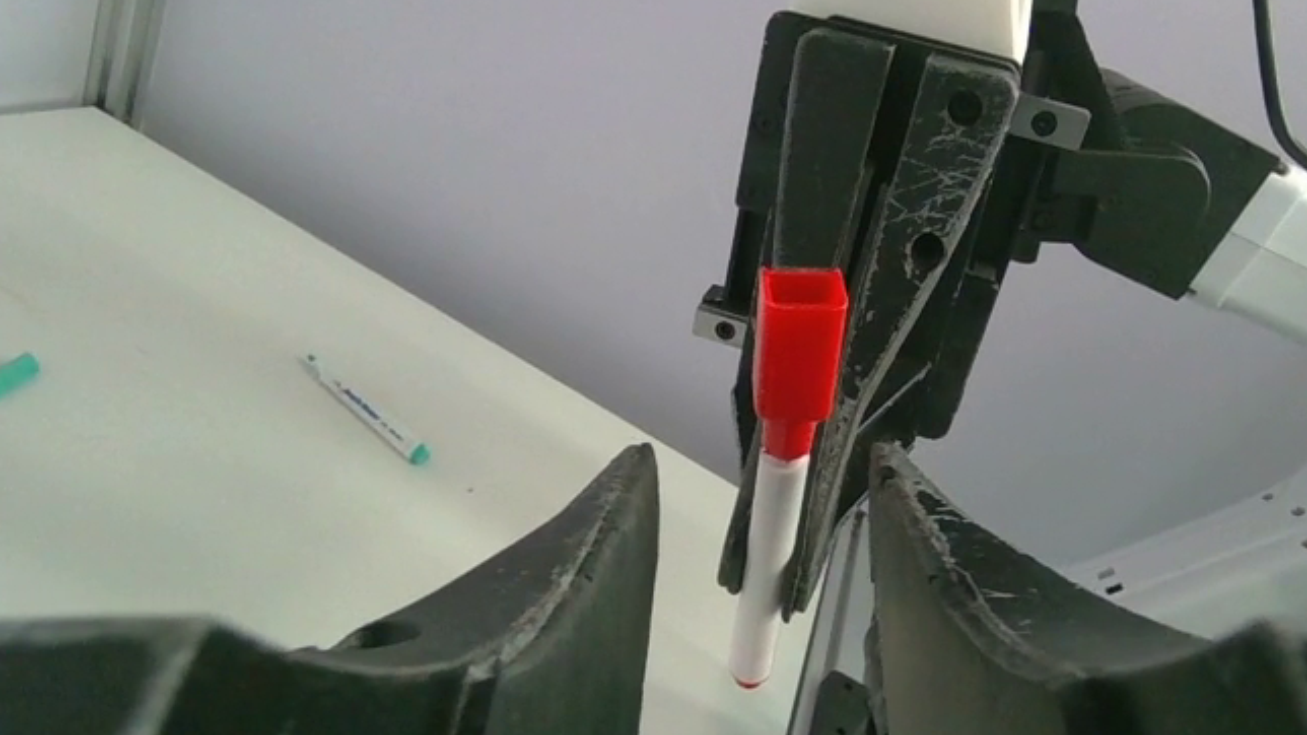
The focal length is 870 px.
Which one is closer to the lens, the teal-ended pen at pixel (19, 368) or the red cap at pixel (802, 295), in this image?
red cap
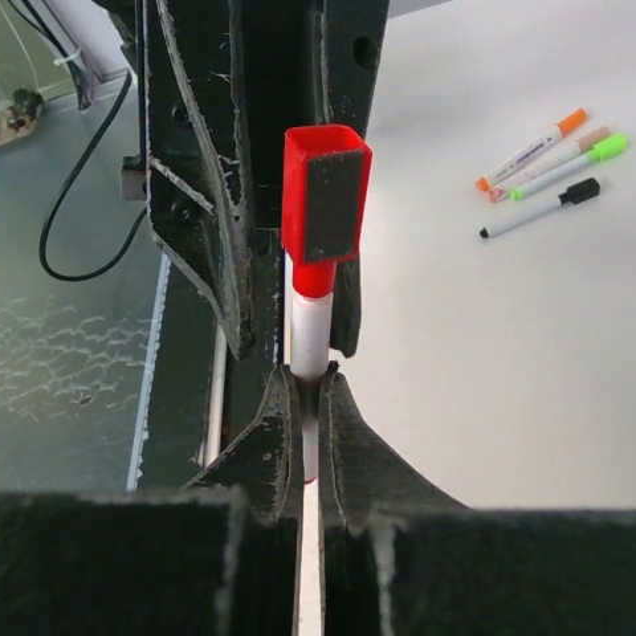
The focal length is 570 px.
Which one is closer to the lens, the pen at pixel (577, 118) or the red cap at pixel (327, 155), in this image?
red cap
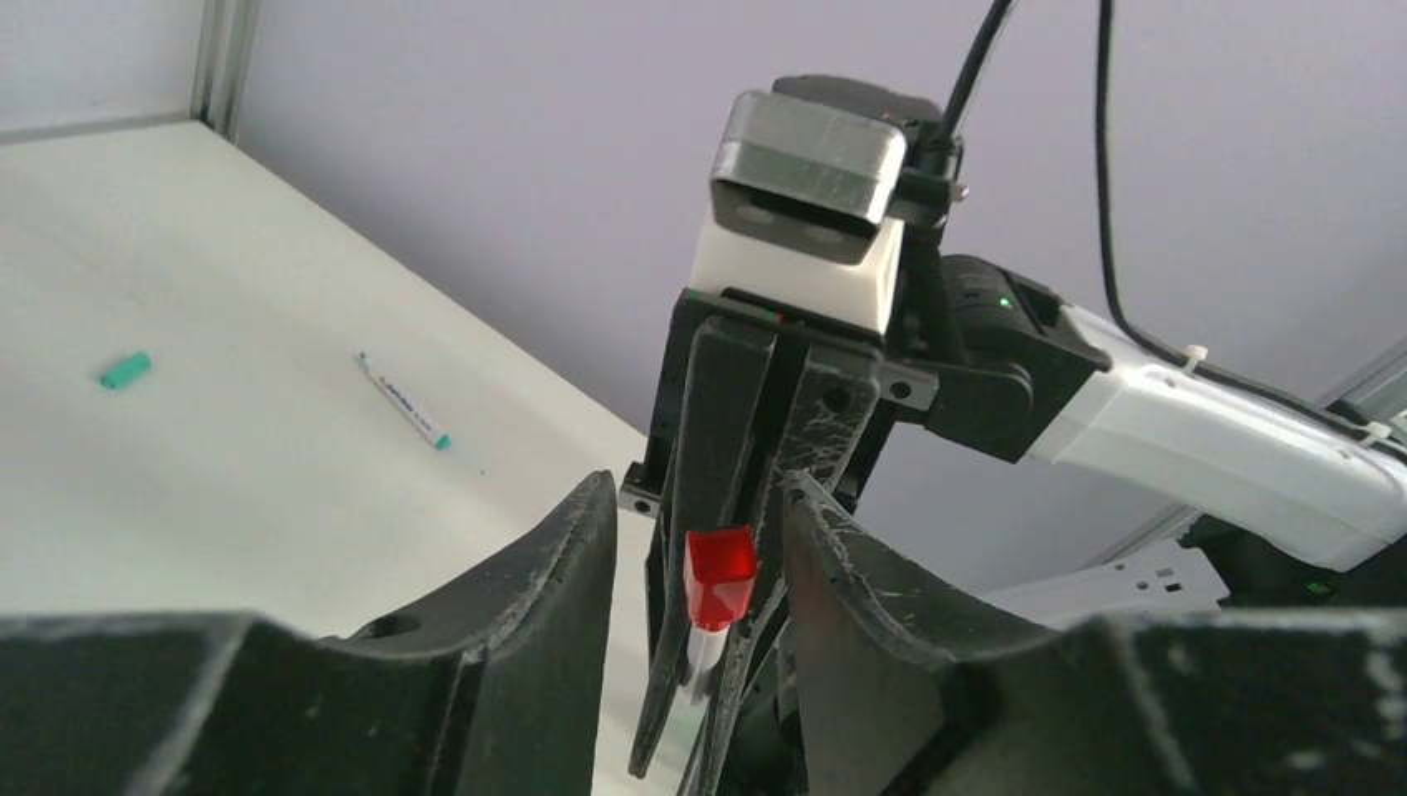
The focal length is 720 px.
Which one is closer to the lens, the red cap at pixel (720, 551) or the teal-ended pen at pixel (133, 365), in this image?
red cap
